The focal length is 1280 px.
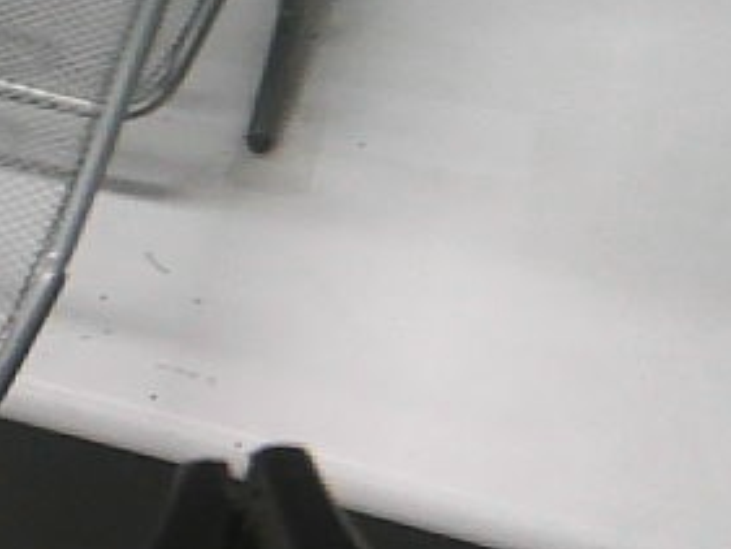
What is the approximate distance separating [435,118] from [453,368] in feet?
0.328

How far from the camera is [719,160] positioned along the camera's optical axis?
469 millimetres

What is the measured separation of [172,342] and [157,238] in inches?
1.61

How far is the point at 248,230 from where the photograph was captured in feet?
1.472

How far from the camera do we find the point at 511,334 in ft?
1.422

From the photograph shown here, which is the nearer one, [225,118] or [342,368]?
[342,368]

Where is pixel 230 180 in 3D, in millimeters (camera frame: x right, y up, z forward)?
(-49, 34, 458)

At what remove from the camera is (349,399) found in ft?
1.378

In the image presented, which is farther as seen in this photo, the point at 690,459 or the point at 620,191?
the point at 620,191

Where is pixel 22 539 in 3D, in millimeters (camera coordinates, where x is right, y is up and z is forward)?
(-306, -237, 1136)

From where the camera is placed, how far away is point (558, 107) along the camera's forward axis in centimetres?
47.9

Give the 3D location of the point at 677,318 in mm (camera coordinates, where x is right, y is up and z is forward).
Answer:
(102, -14, 438)

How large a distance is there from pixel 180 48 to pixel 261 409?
0.121 m

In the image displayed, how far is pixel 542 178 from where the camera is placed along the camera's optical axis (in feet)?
1.520

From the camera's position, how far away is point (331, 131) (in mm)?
470

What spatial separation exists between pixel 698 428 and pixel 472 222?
0.326 feet

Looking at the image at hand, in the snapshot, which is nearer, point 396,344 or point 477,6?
point 396,344

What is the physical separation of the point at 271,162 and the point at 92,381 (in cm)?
10.4

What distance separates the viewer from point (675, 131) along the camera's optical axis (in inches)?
18.70

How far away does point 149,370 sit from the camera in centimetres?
42.2

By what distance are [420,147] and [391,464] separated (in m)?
0.121
